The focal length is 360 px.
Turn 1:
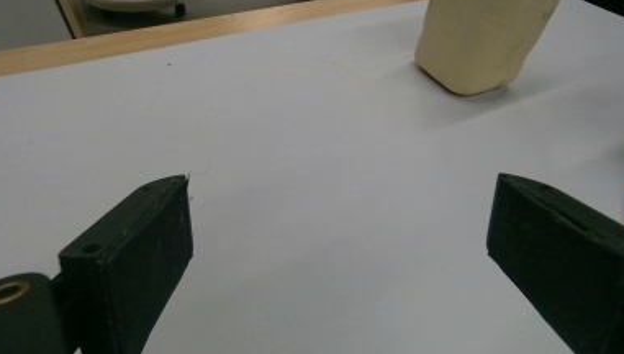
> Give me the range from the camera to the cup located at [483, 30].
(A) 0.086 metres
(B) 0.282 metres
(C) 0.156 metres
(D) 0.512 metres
B
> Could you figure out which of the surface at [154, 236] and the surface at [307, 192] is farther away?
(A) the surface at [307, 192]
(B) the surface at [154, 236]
A
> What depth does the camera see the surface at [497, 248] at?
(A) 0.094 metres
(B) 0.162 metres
A
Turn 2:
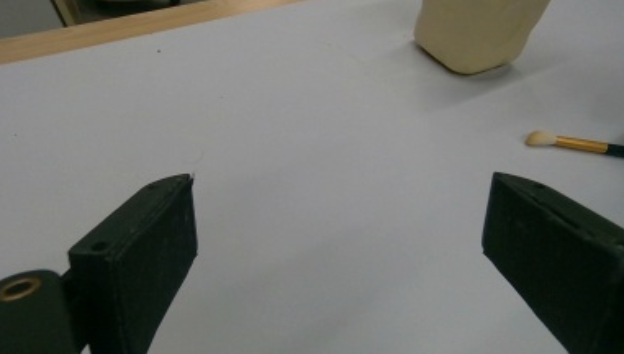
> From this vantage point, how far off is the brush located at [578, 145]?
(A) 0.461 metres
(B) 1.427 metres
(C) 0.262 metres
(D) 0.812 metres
C
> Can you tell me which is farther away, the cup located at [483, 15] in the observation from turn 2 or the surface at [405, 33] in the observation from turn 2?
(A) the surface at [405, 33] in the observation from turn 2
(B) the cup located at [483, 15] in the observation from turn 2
A
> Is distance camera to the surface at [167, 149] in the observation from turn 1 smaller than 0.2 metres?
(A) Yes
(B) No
B
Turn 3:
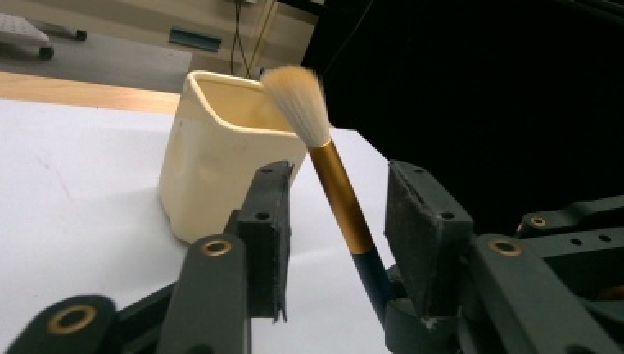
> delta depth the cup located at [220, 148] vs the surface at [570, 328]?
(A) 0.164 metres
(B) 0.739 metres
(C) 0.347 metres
A
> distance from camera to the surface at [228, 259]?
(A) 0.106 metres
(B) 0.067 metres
B
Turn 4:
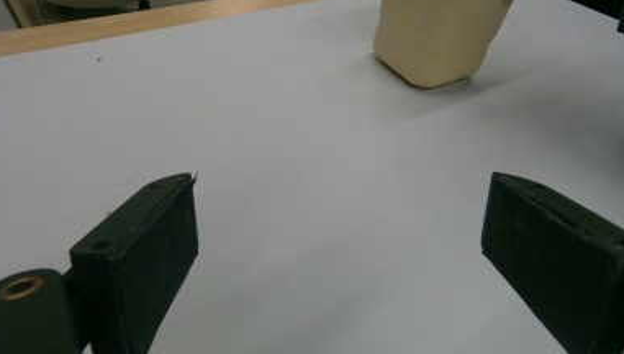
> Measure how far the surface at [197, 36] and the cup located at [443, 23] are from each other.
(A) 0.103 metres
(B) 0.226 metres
B
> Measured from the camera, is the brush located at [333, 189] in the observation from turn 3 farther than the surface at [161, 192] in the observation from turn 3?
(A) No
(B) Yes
A
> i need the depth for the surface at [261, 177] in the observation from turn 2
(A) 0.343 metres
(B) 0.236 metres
B
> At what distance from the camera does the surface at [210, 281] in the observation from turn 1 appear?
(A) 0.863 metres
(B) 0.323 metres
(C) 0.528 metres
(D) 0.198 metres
D
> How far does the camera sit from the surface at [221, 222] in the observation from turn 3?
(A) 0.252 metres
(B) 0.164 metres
A
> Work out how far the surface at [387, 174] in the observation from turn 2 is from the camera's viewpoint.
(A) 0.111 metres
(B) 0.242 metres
B
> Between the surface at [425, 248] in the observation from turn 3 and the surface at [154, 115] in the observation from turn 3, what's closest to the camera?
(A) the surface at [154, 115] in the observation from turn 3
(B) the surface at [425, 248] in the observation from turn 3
B
